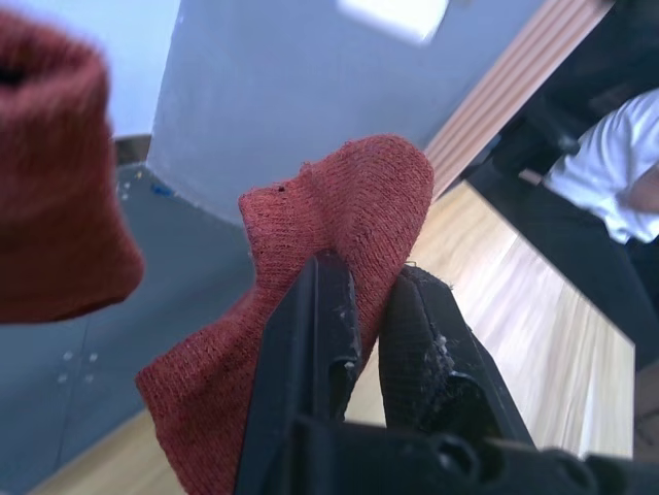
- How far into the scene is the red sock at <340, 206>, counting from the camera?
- Maybe 10.4 cm.
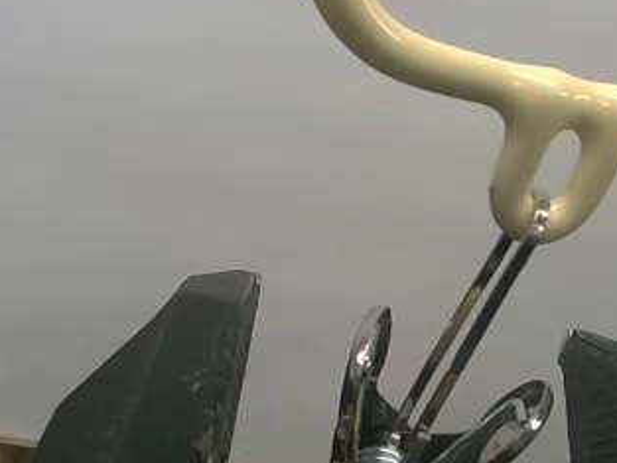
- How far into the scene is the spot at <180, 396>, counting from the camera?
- Maybe 7.2 cm.
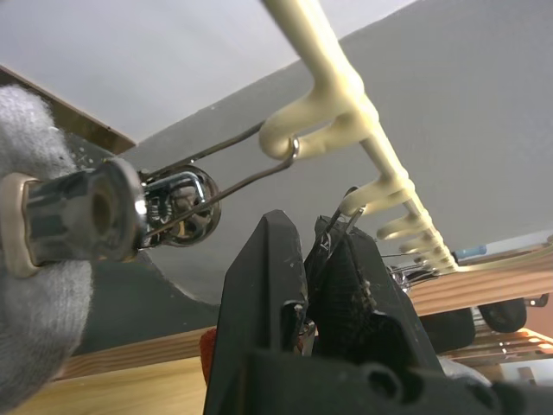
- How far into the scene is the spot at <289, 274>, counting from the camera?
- Maybe 6.9 cm.
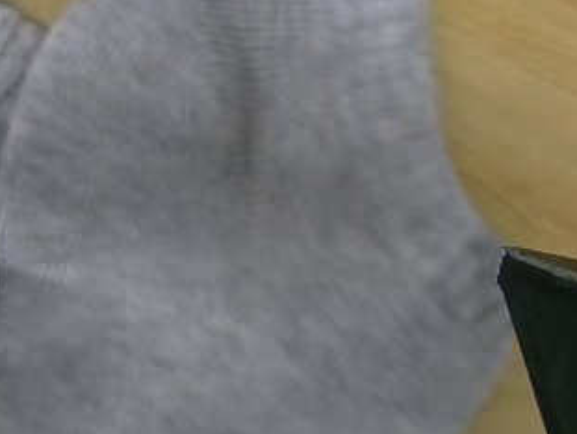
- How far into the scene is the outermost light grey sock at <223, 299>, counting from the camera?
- Maybe 11.9 cm.
